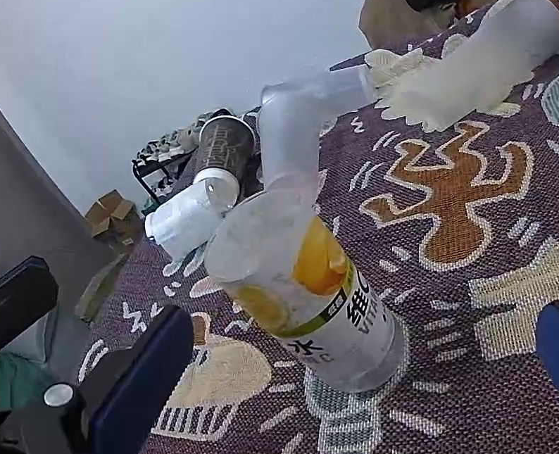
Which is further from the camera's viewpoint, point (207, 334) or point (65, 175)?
point (65, 175)

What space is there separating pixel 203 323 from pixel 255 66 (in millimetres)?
1805

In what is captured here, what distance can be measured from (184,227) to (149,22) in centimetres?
185.0

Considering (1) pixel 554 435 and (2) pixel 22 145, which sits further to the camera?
(2) pixel 22 145

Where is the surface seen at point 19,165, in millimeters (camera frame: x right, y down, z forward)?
(-1791, -355, 2534)

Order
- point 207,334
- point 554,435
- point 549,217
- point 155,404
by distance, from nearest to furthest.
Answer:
point 155,404
point 554,435
point 549,217
point 207,334

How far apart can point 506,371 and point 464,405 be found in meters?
0.031

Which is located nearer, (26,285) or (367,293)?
(26,285)

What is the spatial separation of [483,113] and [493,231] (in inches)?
6.91

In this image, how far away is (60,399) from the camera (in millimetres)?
77

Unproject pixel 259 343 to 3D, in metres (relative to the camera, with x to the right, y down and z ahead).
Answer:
(-0.019, 0.098, 0.360)

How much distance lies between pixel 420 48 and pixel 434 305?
1.419 ft

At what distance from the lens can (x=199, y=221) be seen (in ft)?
1.720

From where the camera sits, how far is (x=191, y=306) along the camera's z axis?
1.526 ft

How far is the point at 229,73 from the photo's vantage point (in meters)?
2.058

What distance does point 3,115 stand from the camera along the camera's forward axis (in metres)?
2.544

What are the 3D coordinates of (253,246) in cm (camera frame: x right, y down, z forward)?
(-1.3, 1.0, 21.1)

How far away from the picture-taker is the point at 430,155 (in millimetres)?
409

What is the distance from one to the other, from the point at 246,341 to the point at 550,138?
0.323 metres

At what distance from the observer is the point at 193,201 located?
1.708 ft

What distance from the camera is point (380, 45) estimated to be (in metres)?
1.116

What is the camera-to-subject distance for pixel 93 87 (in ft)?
7.566

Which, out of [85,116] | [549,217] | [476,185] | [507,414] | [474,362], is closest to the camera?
[507,414]
